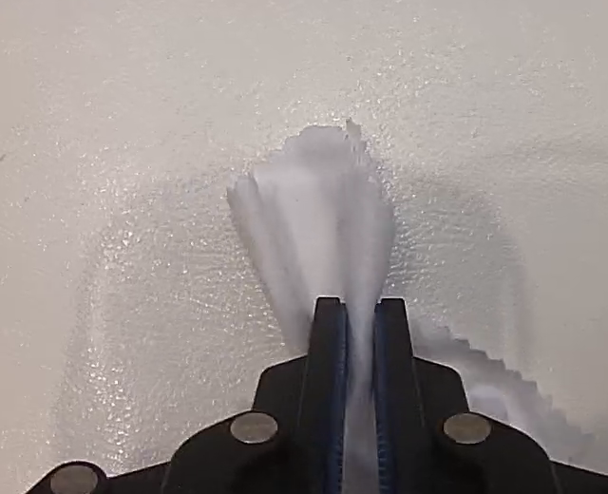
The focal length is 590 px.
> Camera-to-white cloth at (318, 207) range?
[A] 13.6 cm
[B] 26.8 cm
[C] 37.6 cm
[D] 19.1 cm
A
> Is the camera closer to the spot at (127, 141) than to the spot at (290, 390)?
[A] No
[B] Yes
A
> I'd like to know the distance between the white cloth at (318, 207) and the spot at (127, 141).
[A] 5.2 cm
[B] 9.8 cm
A
> Tell me the distance from the viewpoint to the spot at (52, 413).
[A] 13.1 cm
[B] 6.0 cm
A
> What's the camera's distance to the spot at (119, 269)?
[A] 13.7 cm
[B] 9.2 cm
A
> what is distance of the spot at (535, 359) to the camera
[A] 7.5 cm
[B] 4.3 cm
[C] 2.5 cm
[D] 13.1 cm
D
> If I'm looking through this camera, how far away is the spot at (55, 351)?
[A] 9.2 cm
[B] 19.4 cm
[C] 13.4 cm
C
